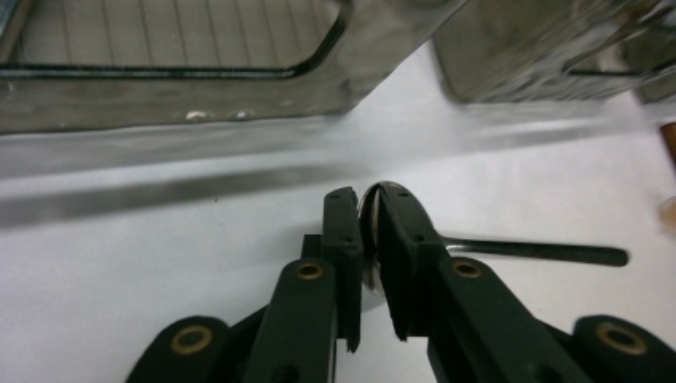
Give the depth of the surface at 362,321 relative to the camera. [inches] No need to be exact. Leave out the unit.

5

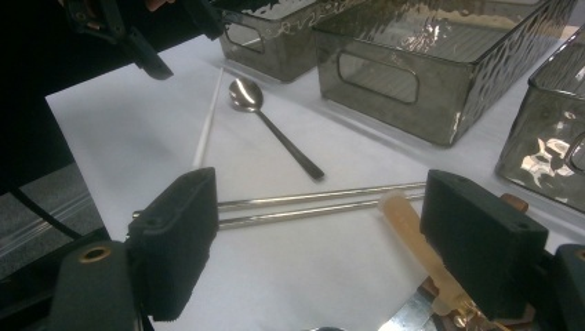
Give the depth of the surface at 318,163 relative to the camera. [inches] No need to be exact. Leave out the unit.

10

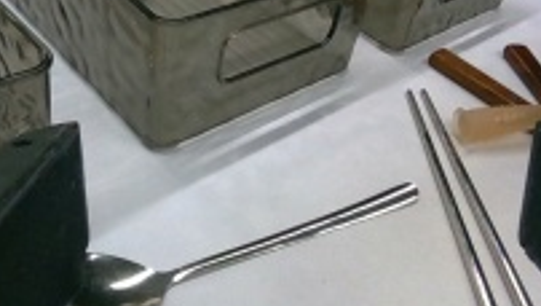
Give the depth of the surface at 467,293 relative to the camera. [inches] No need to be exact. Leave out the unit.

10

